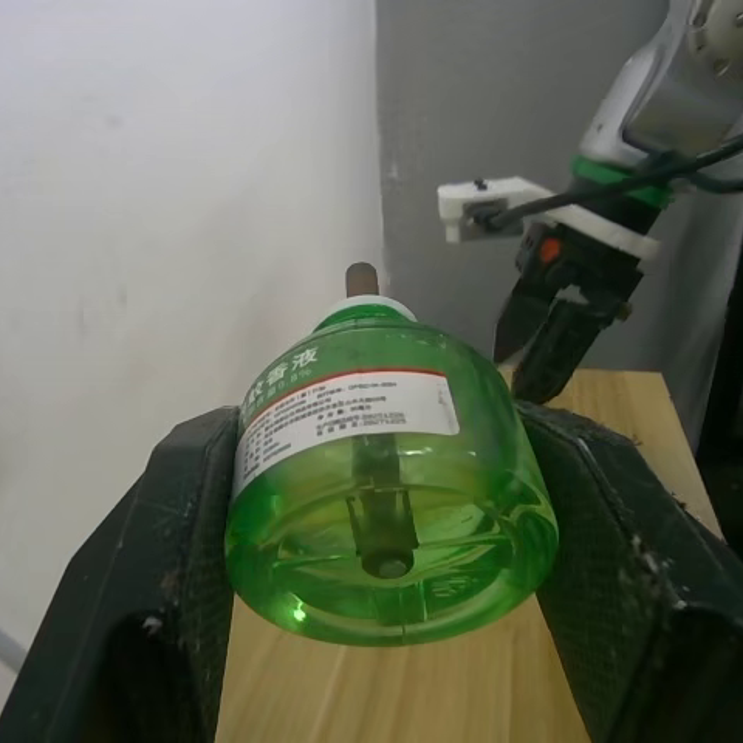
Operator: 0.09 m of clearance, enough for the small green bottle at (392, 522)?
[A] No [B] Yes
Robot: [B]
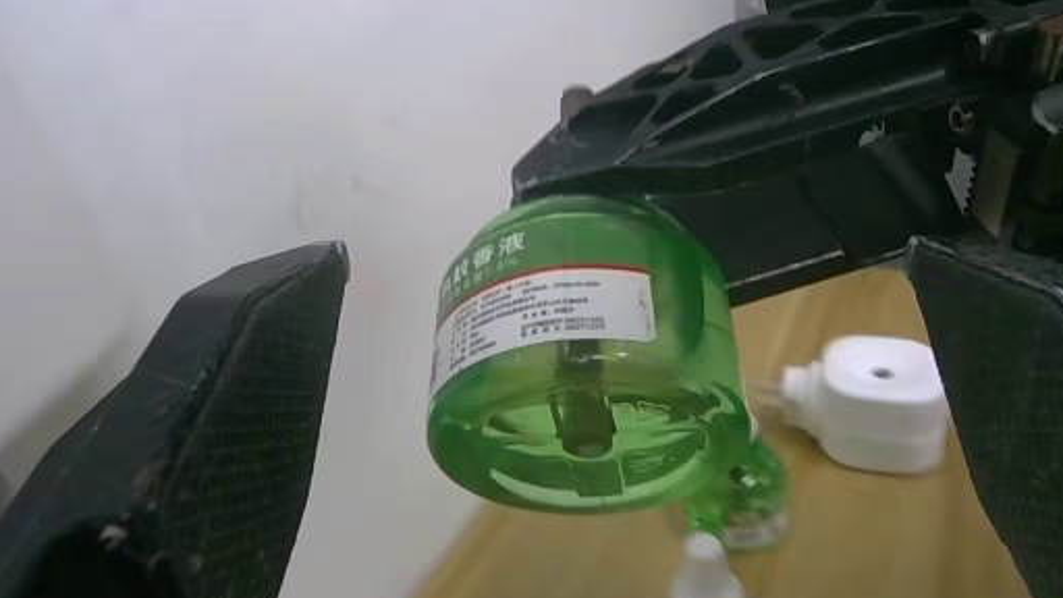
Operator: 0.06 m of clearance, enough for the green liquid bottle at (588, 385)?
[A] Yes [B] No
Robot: [A]
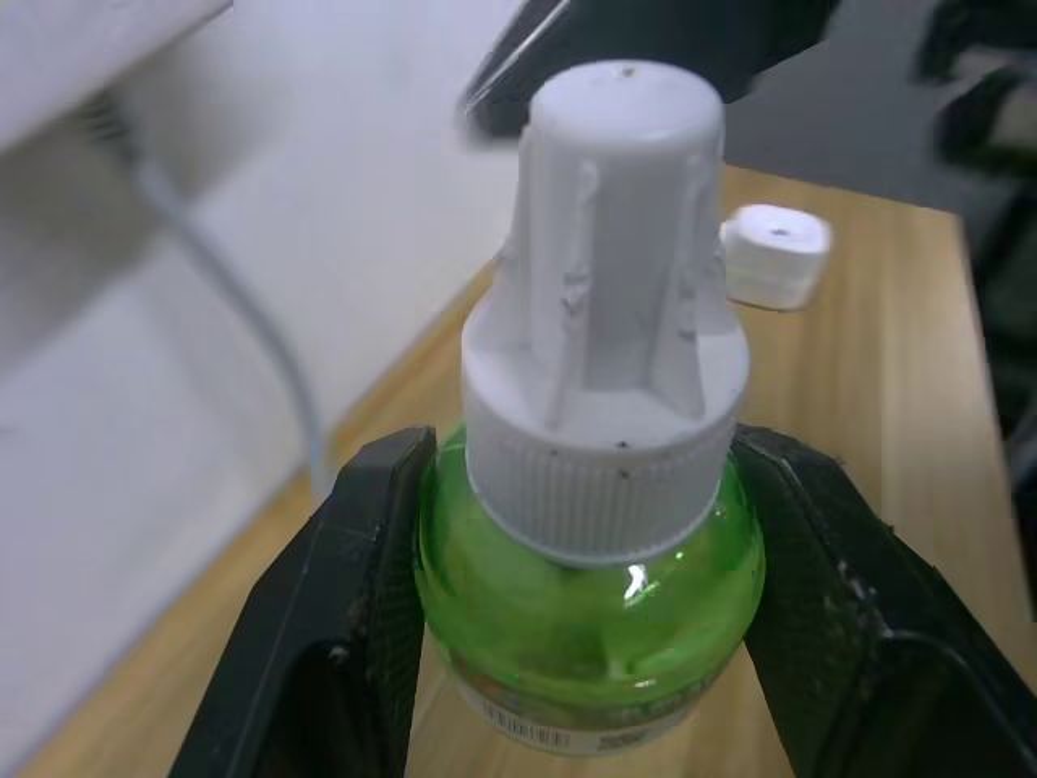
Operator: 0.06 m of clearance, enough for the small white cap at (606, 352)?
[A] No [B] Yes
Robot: [B]
